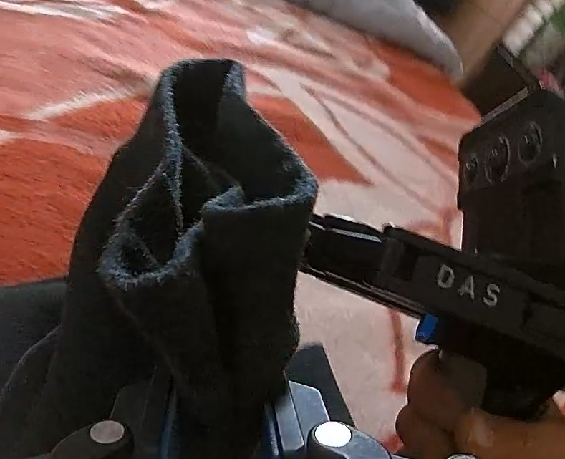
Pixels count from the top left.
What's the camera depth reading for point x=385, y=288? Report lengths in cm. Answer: Point x=385, y=288 sits about 12 centimetres away.
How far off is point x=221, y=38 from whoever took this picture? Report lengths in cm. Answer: Roughly 66 centimetres from the viewpoint.
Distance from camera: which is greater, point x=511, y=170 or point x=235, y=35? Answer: It would be point x=235, y=35.
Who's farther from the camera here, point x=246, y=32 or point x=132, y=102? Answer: It's point x=246, y=32.
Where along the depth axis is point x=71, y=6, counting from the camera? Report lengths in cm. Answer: The camera is 53 centimetres from point x=71, y=6.
